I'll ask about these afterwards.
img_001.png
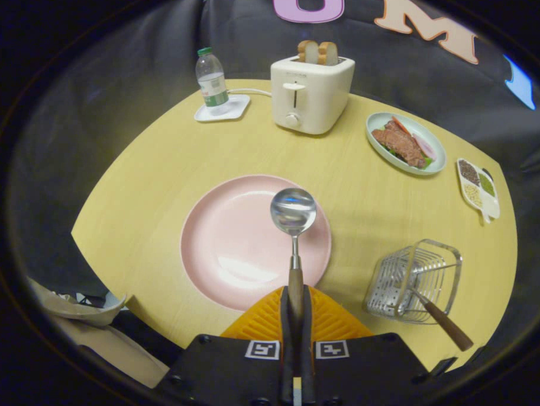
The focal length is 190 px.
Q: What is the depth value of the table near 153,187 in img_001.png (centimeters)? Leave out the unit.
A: 34.6
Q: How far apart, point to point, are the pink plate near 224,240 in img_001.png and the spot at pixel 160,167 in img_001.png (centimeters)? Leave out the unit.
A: 25.3
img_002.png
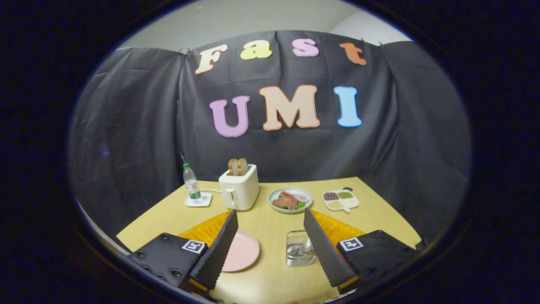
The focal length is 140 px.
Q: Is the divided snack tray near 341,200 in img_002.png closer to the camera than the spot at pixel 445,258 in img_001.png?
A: nope
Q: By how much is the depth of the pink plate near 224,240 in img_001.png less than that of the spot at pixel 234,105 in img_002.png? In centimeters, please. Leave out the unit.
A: 56.8
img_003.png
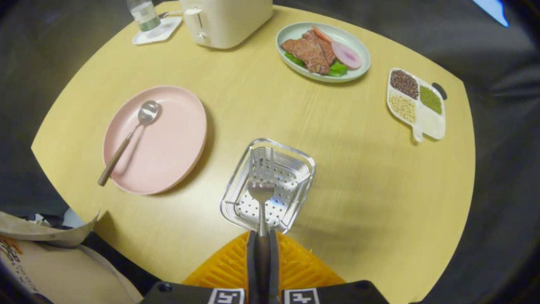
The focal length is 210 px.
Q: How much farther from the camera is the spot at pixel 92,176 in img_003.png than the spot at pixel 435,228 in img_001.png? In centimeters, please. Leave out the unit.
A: 5.3
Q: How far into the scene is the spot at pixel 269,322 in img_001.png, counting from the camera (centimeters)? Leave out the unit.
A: 8.7
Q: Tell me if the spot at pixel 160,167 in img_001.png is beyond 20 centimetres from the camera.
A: yep
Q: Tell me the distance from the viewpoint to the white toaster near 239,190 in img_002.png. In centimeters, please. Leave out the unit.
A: 51.5
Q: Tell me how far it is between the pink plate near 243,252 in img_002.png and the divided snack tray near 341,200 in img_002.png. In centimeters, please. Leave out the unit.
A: 47.6
